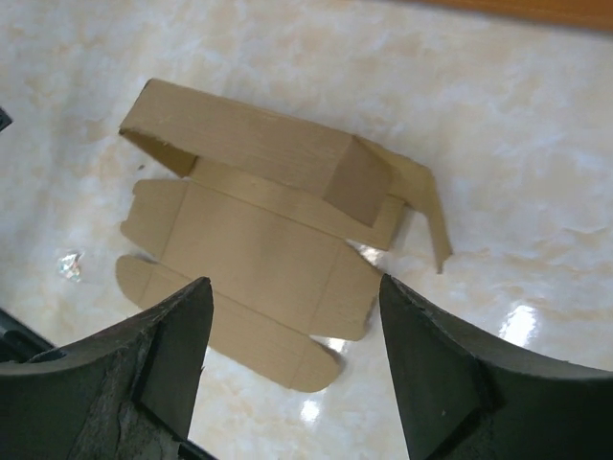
<question>distance camera point (558, 53)
Options: 100 centimeters | 53 centimeters | 186 centimeters | 29 centimeters</question>
<answer>29 centimeters</answer>
<question>distance camera point (373, 31)
Options: 156 centimeters | 33 centimeters | 72 centimeters | 15 centimeters</question>
<answer>33 centimeters</answer>
<question>distance camera point (564, 51)
Options: 7 centimeters | 14 centimeters | 3 centimeters | 29 centimeters</question>
<answer>29 centimeters</answer>
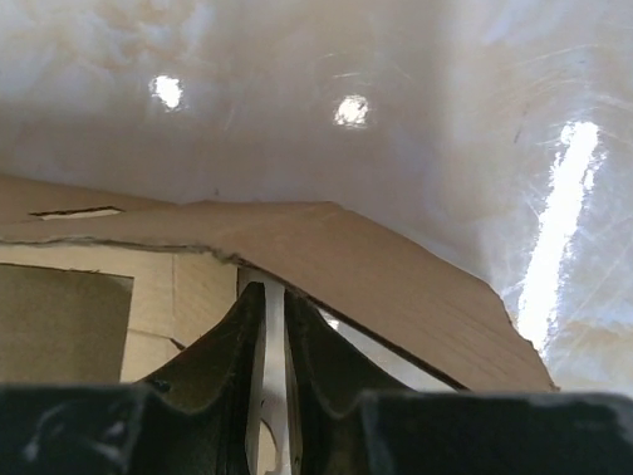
<question>distance camera point (288, 216)
Options: 29 centimeters | 14 centimeters</question>
<answer>14 centimeters</answer>
<question>distance camera point (590, 329)
Options: 28 centimeters | 14 centimeters</question>
<answer>14 centimeters</answer>
<question>distance camera point (456, 220)
Options: 14 centimeters | 8 centimeters | 5 centimeters</question>
<answer>14 centimeters</answer>
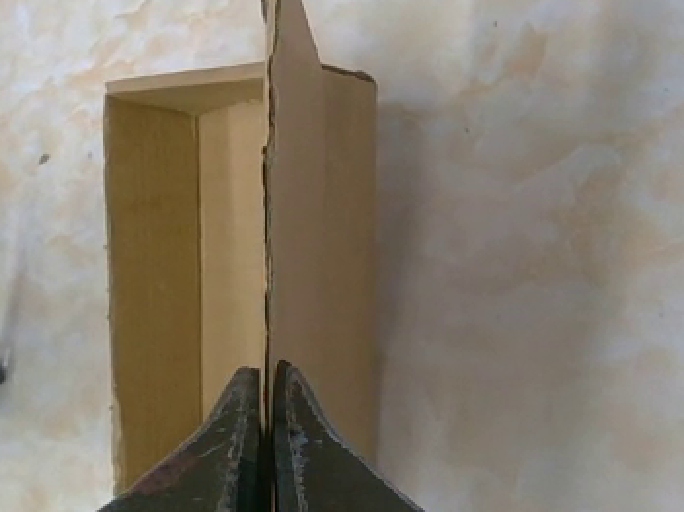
<question>distance camera point (359, 402)
Options: 55 centimeters | 102 centimeters | 29 centimeters | 190 centimeters</question>
<answer>29 centimeters</answer>
<question>distance camera point (531, 298)
Options: 129 centimeters | 29 centimeters | 79 centimeters | 48 centimeters</question>
<answer>29 centimeters</answer>
<question>distance camera point (86, 12)
Options: 159 centimeters | 42 centimeters | 82 centimeters</question>
<answer>42 centimeters</answer>
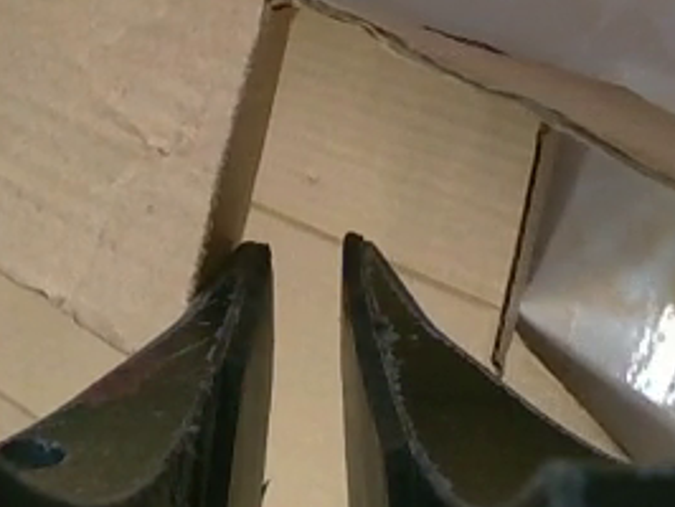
<question>distance camera point (87, 183)
Options: 9 centimeters | 12 centimeters</question>
<answer>12 centimeters</answer>
<question>distance camera point (211, 449)
Options: 23 centimeters | 13 centimeters | 8 centimeters</question>
<answer>8 centimeters</answer>
<question>distance camera point (597, 229)
Options: 19 centimeters | 8 centimeters | 12 centimeters | 30 centimeters</question>
<answer>19 centimeters</answer>
